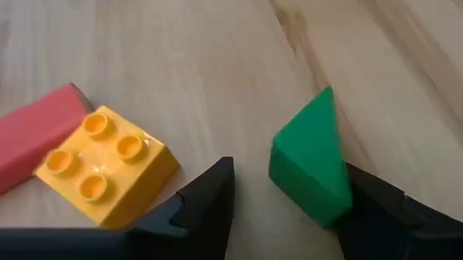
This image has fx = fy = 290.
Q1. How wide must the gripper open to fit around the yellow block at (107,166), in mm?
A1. roughly 37 millimeters

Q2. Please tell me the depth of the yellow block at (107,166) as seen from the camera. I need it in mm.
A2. roughly 95 millimeters

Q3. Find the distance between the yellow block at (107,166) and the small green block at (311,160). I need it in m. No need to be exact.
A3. roughly 0.07 meters

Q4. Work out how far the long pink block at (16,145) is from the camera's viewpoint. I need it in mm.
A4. roughly 105 millimeters

